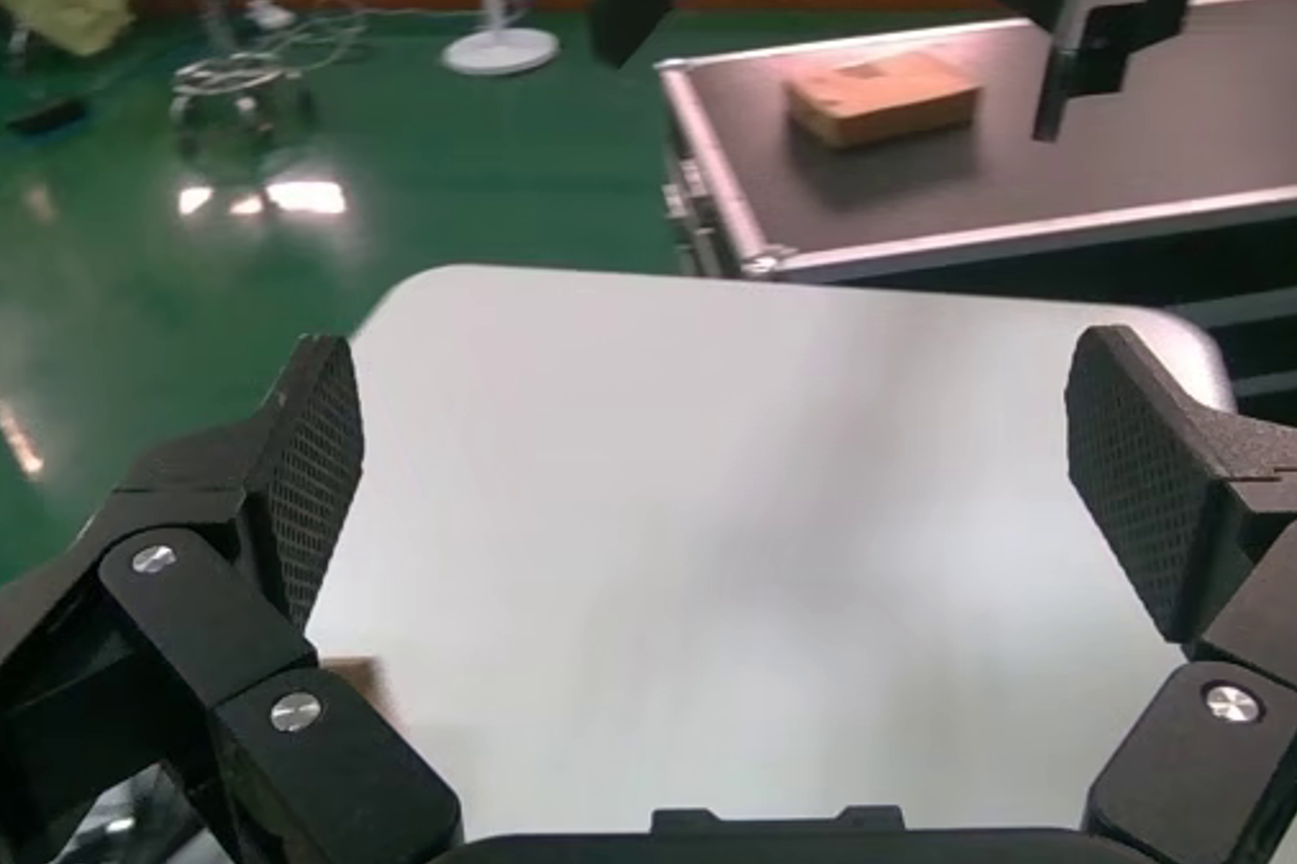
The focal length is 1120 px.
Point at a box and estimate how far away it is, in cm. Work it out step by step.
Position in the image: (890, 96)
Endpoints: (793, 115), (975, 84)
Apparent size = √((975 - 793)² + (115 - 84)²) = 185 px
Real size ≈ 27.6 cm
Distance from the camera = focal length · real size / apparent size = 1120 · 27.6 / 185 = 167.1 cm
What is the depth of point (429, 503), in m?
0.648
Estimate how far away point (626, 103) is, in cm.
326.7
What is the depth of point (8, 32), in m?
3.771
